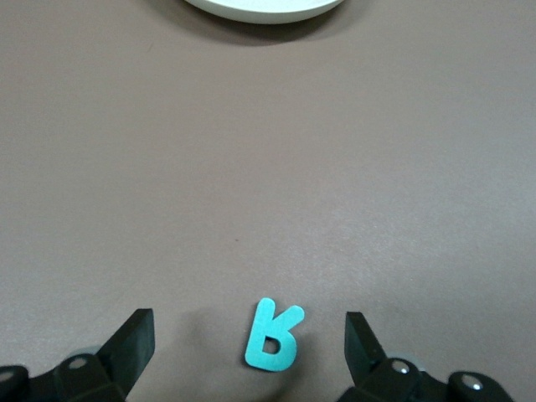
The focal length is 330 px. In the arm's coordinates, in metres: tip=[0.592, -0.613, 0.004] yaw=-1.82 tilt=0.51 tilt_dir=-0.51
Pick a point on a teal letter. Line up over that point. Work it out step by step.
Teal letter: at (276, 328)
Spot straight below the gripper: (249, 327)
Gap right in the image: about 0.015 m
Gap up in the image: about 0.000 m
Image right, in the arm's axes = (cos(yaw), sin(yaw)) = (cos(-1.82), sin(-1.82)) = (-0.247, -0.969)
Image up, in the arm's axes = (-sin(yaw), cos(yaw)) = (0.969, -0.247)
Move = gap right * image right + gap up * image up = 0.015 * (-0.247, -0.969) + 0.000 * (0.969, -0.247) = (-0.004, -0.015) m
New position = tip + move = (0.592, -0.613) + (-0.004, -0.015) = (0.588, -0.628) m
Length of the move = sqrt((-0.004)^2 + (-0.015)^2) = 0.016 m
Lined up before moving (within 0.02 m)? 0.016 < 0.02, so yes
